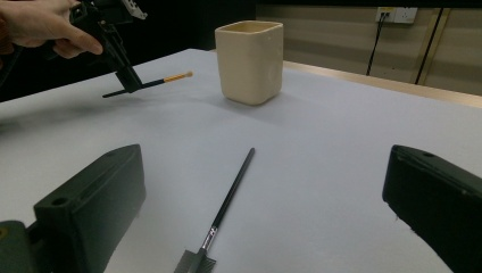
Does the cup fit in 60 millimetres of space side to side? Return a boolean.
false
